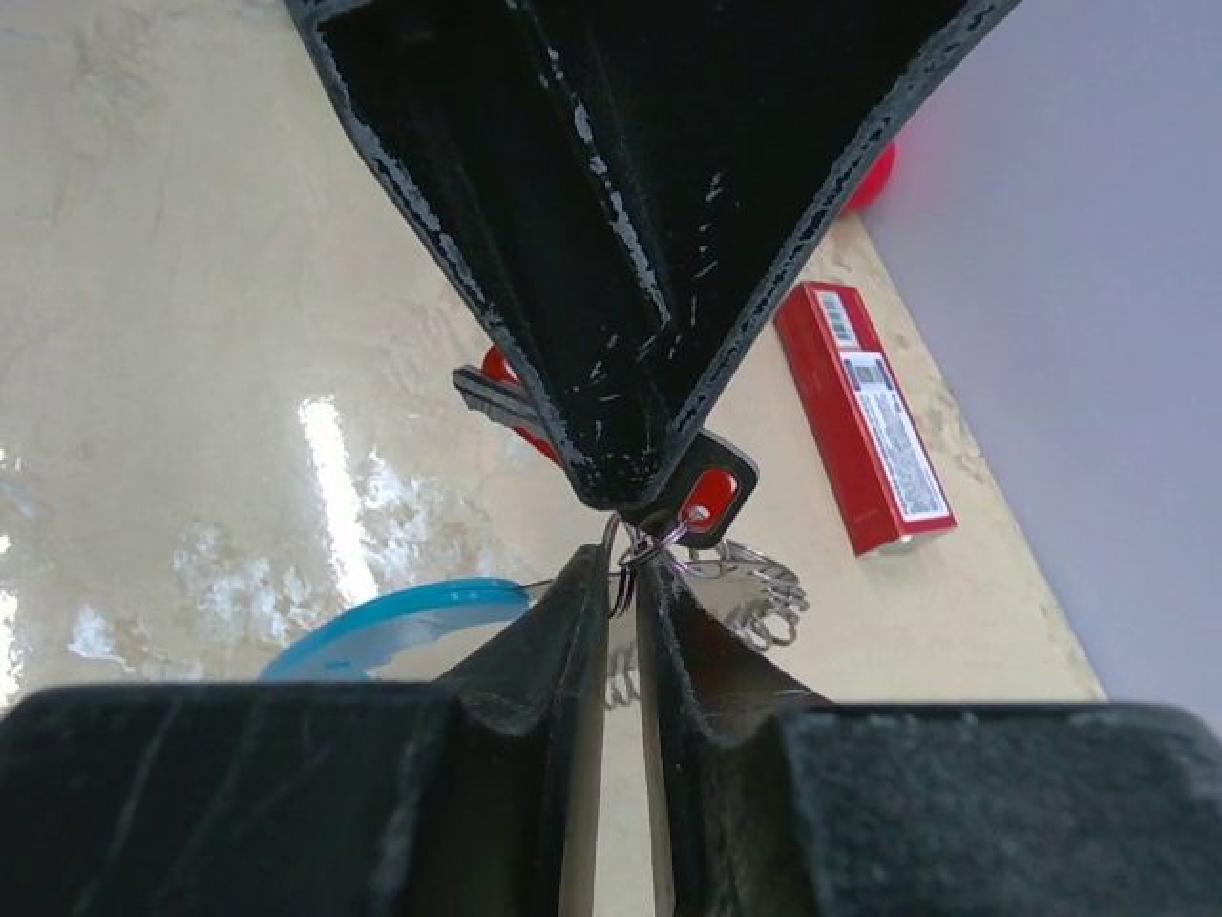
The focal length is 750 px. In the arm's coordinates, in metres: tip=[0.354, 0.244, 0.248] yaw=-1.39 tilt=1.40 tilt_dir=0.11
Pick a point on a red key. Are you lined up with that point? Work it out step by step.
Red key: at (707, 501)
Spot straight below the gripper: (619, 560)
Offset right in the picture ≈ 0.004 m
Offset up in the picture ≈ 0.000 m
Picture right, in the arm's axes = (cos(yaw), sin(yaw)) = (cos(-1.39), sin(-1.39)) = (0.180, -0.984)
Picture up, in the arm's axes = (-sin(yaw), cos(yaw)) = (0.984, 0.180)
Move = offset right × picture right + offset up × picture up = 0.004 × (0.180, -0.984) + 0.000 × (0.984, 0.180) = (0.001, -0.004) m
Target = tip + move = (0.354, 0.244) + (0.001, -0.004) = (0.355, 0.240) m
Length of the move = √(0.001² + (-0.004)²) = 0.004 m
Lined up (within 0.02 m)? 0.004 < 0.02, so yes
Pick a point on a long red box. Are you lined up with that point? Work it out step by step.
Long red box: at (863, 411)
Spot straight below the gripper: (619, 560)
Offset right in the picture ≈ 0.239 m
Offset up in the picture ≈ 0.207 m
Picture right, in the arm's axes = (cos(yaw), sin(yaw)) = (cos(-1.39), sin(-1.39)) = (0.180, -0.984)
Picture up, in the arm's axes = (-sin(yaw), cos(yaw)) = (0.984, 0.180)
Move = offset right × picture right + offset up × picture up = 0.239 × (0.180, -0.984) + 0.207 × (0.984, 0.180) = (0.247, -0.198) m
Target = tip + move = (0.354, 0.244) + (0.247, -0.198) = (0.601, 0.046) m
Length of the move = √(0.247² + (-0.198)²) = 0.317 m
Lined up (within 0.02 m)? 0.317 ≥ 0.02, so no
